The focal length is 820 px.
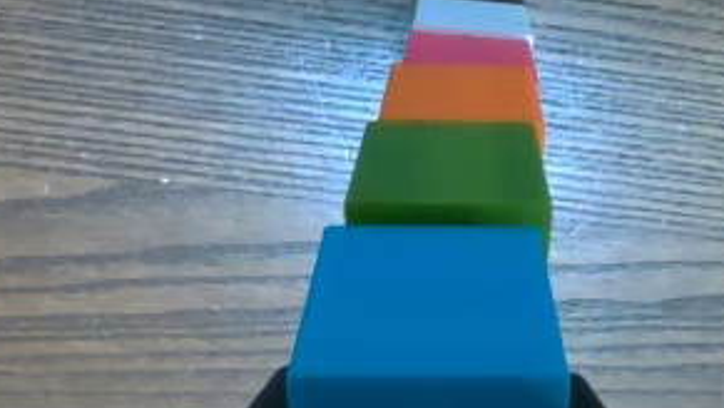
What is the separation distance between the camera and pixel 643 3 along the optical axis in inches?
7.35

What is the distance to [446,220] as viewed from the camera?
10.0 cm

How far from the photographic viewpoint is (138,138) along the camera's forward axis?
21.6 cm

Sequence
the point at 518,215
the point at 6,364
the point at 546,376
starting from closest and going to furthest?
the point at 546,376 < the point at 518,215 < the point at 6,364

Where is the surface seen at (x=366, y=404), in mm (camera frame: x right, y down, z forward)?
(1, 19, 78)

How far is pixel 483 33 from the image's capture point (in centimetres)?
17.2

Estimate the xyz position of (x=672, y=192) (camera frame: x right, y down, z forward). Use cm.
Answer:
(8.2, -0.3, 20.8)

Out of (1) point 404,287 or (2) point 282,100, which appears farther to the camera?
(2) point 282,100

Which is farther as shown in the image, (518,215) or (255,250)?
(255,250)

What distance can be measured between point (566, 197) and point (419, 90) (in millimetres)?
93

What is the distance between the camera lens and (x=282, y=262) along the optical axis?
23.0 centimetres

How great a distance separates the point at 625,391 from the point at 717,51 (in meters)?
0.105

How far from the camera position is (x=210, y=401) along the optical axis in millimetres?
255

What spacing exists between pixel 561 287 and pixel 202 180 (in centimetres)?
10.2

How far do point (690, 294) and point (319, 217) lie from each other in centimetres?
10.5

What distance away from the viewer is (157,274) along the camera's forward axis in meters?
0.236

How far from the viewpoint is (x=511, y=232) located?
95mm

